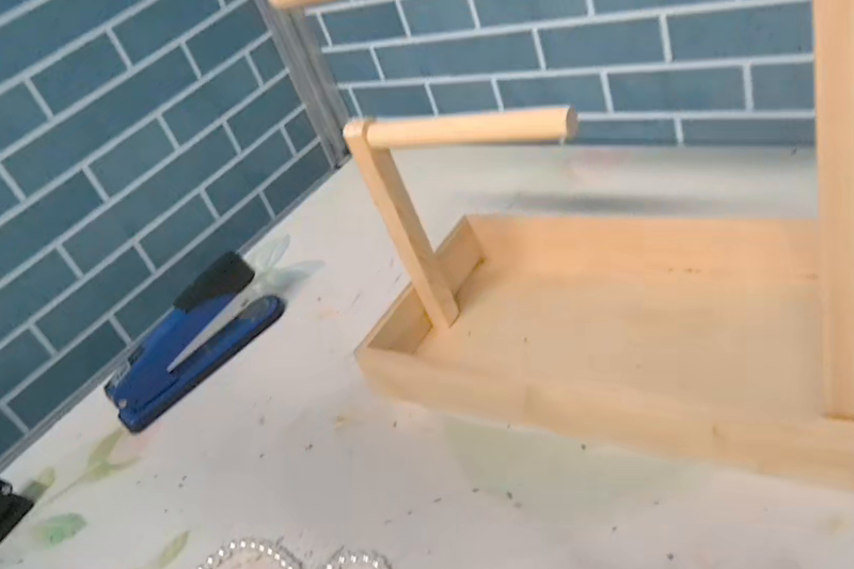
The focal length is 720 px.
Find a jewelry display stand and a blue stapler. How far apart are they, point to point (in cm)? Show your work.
Jewelry display stand: pixel (691, 337), depth ≈ 43.7 cm
Blue stapler: pixel (207, 329), depth ≈ 59.2 cm
Offset in the image plane ≈ 34.6 cm
Depth offset = 59.2 - 43.7 = 15.5 cm
Straight-line distance = √(offset in the image plane² + depth offset²) = √(34.6² + 15.5²) = 37.9 cm
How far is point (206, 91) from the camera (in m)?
0.77
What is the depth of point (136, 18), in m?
0.70
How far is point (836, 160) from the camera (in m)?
0.25
